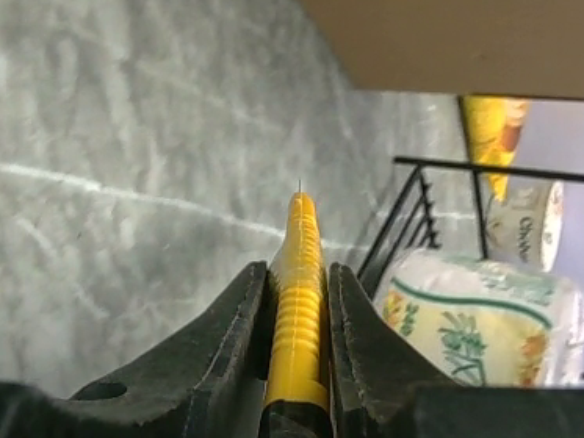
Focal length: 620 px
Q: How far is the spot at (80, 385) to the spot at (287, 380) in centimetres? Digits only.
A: 11.5
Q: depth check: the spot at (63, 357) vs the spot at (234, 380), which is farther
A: spot at (63, 357)
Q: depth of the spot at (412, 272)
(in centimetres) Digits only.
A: 32.8
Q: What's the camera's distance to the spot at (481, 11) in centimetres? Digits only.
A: 22.8
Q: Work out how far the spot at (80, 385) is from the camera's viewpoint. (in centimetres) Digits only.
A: 18.9
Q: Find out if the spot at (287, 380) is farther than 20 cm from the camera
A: no
